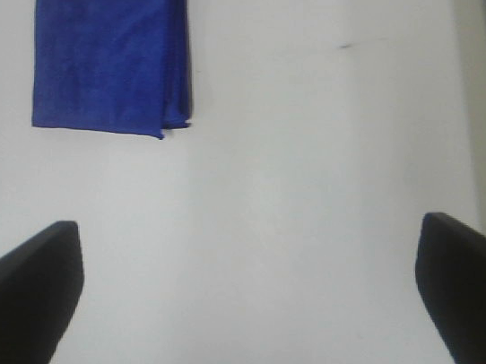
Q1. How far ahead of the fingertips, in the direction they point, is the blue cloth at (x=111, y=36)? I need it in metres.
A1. 0.360 metres.

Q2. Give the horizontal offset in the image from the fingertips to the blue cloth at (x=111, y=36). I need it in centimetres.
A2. Should be 12.7 centimetres to the left.

